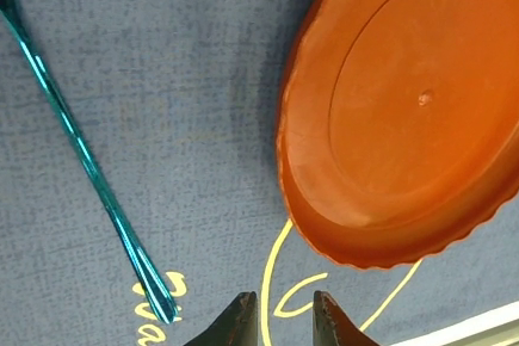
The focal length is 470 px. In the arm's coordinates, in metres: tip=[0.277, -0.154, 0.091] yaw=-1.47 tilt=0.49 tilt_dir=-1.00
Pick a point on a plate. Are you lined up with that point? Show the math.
Plate: at (437, 73)
Spot straight below the gripper: (212, 192)
Offset right in the image ≈ 0.110 m
Offset up in the image ≈ 0.036 m
Image right, in the arm's axes = (cos(yaw), sin(yaw)) = (cos(-1.47), sin(-1.47)) = (0.101, -0.995)
Image up, in the arm's axes = (-sin(yaw), cos(yaw)) = (0.995, 0.101)
Move = offset right × image right + offset up × image up = 0.110 × (0.101, -0.995) + 0.036 × (0.995, 0.101) = (0.047, -0.106) m
Goal = tip + move = (0.277, -0.154) + (0.047, -0.106) = (0.324, -0.260) m
Length of the move = √(0.047² + (-0.106)²) = 0.116 m
Lined up (within 0.02 m)? 0.116 ≥ 0.02, so no
